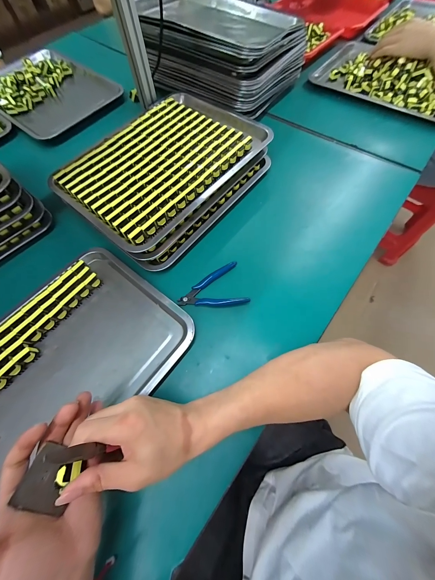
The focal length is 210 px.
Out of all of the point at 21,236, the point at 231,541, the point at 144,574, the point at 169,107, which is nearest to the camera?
the point at 144,574

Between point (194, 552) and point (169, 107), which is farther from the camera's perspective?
point (169, 107)

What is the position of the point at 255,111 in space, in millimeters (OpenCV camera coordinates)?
(92, -434, 517)

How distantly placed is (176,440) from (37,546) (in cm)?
13.6

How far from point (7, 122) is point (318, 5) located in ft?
3.85

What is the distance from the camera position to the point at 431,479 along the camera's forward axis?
0.528 ft

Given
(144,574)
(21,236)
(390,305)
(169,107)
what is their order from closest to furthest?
(144,574), (21,236), (169,107), (390,305)

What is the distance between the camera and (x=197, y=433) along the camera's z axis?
0.22 meters

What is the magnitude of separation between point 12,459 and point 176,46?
0.76 m

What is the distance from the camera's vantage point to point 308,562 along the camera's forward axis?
26.7cm

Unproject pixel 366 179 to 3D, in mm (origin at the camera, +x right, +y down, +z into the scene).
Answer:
(322, -240, 460)

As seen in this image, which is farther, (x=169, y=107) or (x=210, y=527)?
(x=169, y=107)

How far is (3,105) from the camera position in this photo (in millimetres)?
587

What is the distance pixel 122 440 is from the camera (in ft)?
0.64

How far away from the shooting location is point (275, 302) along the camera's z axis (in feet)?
1.28

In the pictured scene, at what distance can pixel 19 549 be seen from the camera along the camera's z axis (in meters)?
0.17

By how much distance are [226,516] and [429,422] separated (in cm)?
41.7

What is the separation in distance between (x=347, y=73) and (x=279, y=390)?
876mm

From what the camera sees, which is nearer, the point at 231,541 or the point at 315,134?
the point at 231,541

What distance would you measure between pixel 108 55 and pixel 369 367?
1299 millimetres

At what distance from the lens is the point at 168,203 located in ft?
1.22

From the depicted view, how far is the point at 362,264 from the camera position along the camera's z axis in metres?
0.38

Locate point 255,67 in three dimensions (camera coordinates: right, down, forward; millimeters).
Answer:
(82, -476, 455)
